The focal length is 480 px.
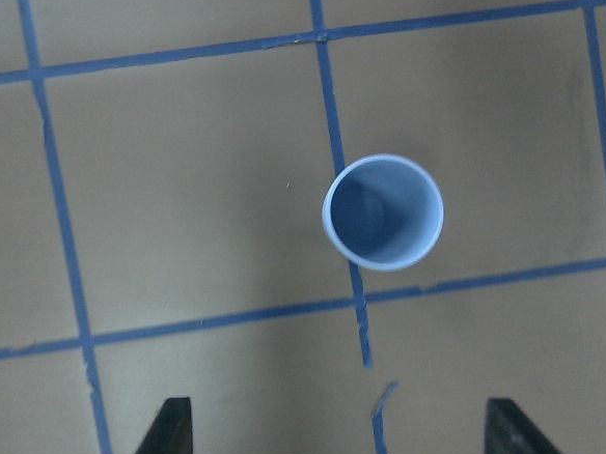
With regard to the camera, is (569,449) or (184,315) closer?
(184,315)

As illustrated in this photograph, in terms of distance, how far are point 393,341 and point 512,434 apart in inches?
13.88

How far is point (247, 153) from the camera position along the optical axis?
451 mm

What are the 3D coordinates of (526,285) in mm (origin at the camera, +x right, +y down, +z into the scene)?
(221, 58, 474)

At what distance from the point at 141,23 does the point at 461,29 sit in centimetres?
29.4

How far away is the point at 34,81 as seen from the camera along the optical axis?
17.17 inches

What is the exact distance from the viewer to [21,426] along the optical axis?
0.46m

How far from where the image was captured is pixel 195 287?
0.46 metres

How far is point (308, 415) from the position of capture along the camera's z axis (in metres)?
0.48

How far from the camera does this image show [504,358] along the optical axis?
47.9cm

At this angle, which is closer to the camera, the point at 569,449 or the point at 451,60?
the point at 451,60

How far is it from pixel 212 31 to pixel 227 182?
0.453 feet

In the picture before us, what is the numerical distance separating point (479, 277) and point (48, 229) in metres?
0.42

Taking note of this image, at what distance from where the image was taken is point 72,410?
465 millimetres

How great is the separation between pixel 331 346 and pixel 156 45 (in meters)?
0.33

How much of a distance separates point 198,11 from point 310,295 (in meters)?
0.28

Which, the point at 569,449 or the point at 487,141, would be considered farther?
the point at 569,449

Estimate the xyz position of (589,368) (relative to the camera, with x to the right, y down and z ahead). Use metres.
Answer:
(0.291, 0.144, 0.485)

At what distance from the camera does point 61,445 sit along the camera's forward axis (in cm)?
46.7

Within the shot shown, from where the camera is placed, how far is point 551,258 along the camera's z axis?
47.3 cm

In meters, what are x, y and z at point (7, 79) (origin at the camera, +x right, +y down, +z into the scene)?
(-0.268, -0.135, 0.435)
